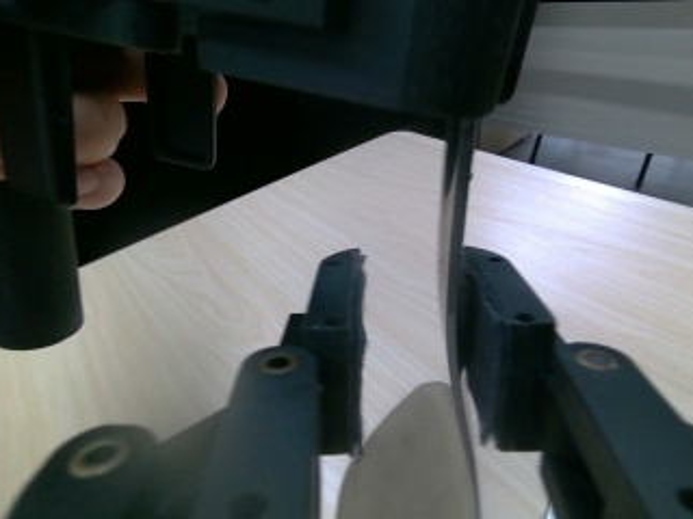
Estimate how far from the lens the point at (24,158) is.
Answer: about 3.8 in
Can you tell me whether the point at (579,435) or the point at (61,163) is closer to the camera?
Answer: the point at (579,435)
How far does the camera sit from the point at (626,111)?
Answer: about 51.7 in
How far is the point at (503,321) to the point at (626,111)?
Answer: about 60.3 in
Is the point at (622,342) at less than 6 in from the camera? Return a boolean.
Answer: false
What's the straight distance from the point at (622,342) over to the point at (61,163)?
Answer: about 12.0 in
